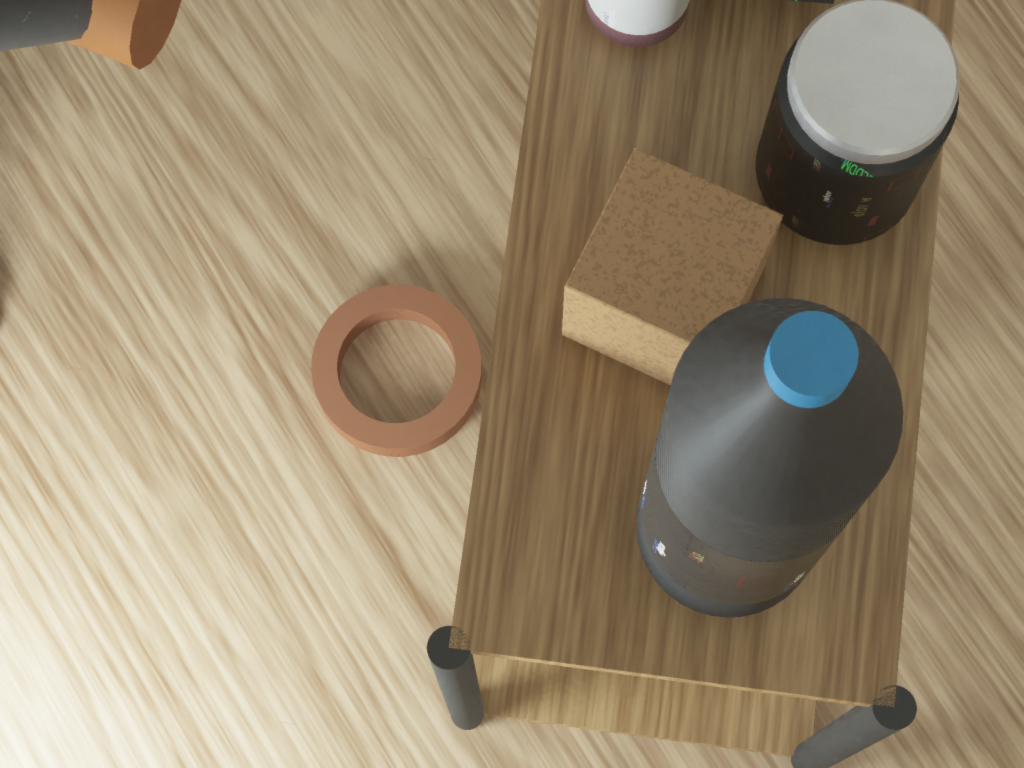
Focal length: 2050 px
Is it the case that the bottle at <764, 453> is closer to the camera than the box at <664, 264>? Answer in JSON. -> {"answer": true}
how far is it the bottle at <764, 453> to point <563, 679>
Use cm. A rough figure will do. Answer in JSON. -> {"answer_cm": 57}
In terms of depth, which comes first from the camera: point <563, 679> or point <777, 10>? Answer in JSON. -> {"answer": "point <777, 10>"}
Tell me how far into the scene point <958, 452> sits, measured from the camera. Use cm. A rough figure will do. Answer in JSON. -> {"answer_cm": 132}
Which would the camera see as farther away: point <362, 201> or point <667, 33>? Answer in JSON. -> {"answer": "point <362, 201>"}
camera to the jar at <857, 120> distance pls
Use cm. A rough figure will do. Answer in JSON. -> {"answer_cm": 91}
How far is point <759, 286> from where the picture was taken in cm? A rough figure will do. Answer in JSON. -> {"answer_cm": 102}
How far from the camera would you say point <70, 566> is in cm? A rough figure will do. Answer in JSON. -> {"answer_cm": 130}
